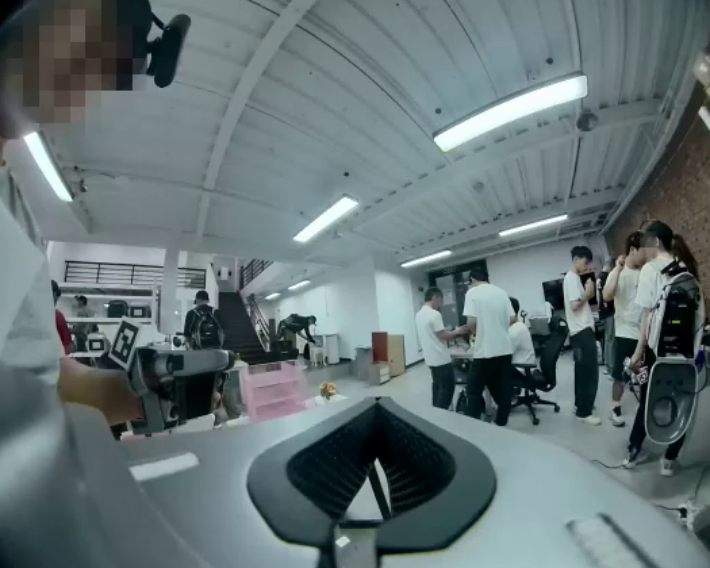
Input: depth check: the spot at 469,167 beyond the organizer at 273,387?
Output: Yes.
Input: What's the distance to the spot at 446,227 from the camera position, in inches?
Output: I'd say 145in.
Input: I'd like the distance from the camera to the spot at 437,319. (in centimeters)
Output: Roughly 197cm from the viewpoint.
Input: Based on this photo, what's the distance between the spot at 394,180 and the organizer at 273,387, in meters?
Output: Straight line: 2.45m.
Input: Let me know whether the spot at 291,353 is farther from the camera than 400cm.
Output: No.
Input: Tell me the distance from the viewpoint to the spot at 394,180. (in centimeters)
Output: Depth: 237cm.
